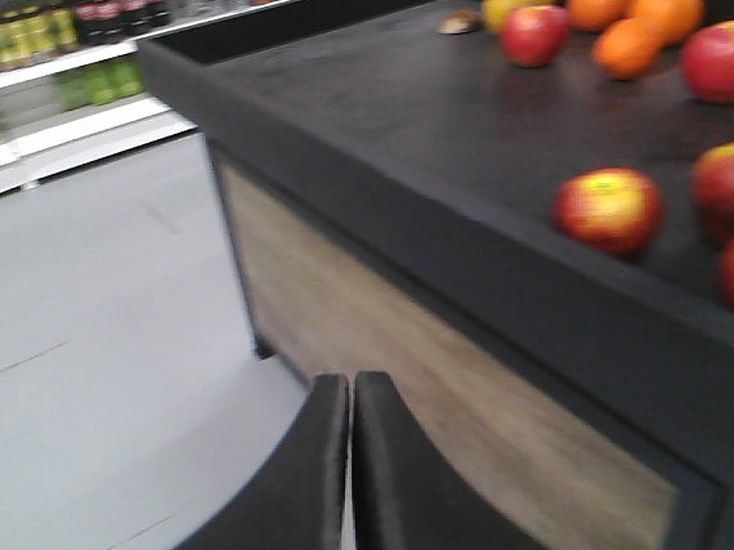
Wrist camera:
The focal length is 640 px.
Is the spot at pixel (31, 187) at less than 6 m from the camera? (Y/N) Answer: Y.
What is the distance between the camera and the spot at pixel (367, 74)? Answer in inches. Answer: About 41.1 in.
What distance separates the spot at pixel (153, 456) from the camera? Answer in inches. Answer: Looks like 52.4 in.
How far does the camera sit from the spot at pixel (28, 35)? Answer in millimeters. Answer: About 2484 mm from the camera.
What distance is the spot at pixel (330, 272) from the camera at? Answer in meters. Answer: 0.955 m, roughly.
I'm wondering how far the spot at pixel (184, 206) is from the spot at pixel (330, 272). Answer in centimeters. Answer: About 148.8 cm apart.
